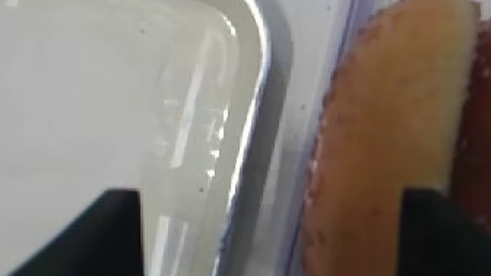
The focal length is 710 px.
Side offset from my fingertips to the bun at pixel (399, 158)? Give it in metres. 0.025 m right
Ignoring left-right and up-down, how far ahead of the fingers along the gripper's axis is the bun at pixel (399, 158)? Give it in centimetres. approximately 1.9 cm
